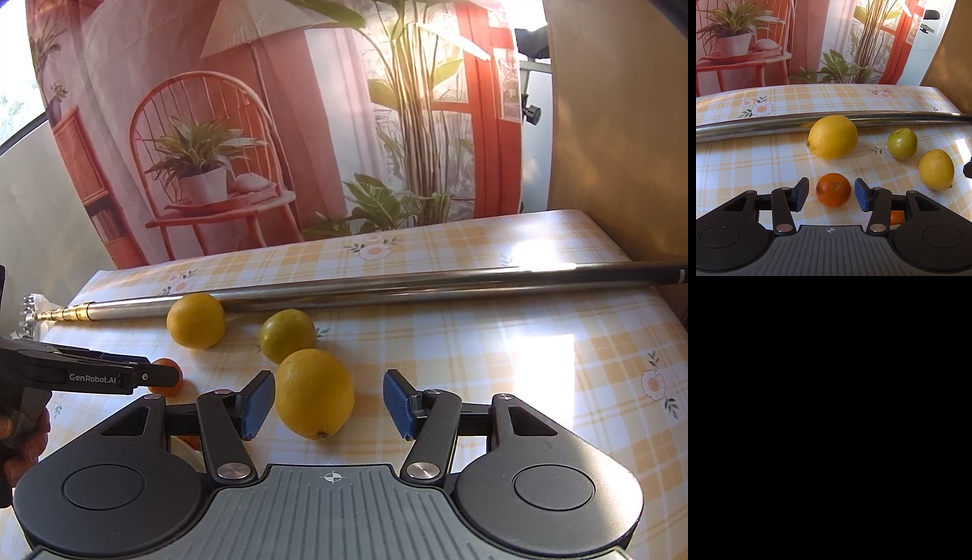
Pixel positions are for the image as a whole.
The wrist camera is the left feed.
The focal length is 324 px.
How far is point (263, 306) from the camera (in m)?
0.320
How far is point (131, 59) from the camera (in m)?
0.485
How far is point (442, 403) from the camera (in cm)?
9.1
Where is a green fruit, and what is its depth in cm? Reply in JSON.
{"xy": [287, 335], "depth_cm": 25.3}
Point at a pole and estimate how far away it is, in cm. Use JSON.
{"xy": [430, 286], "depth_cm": 28.0}
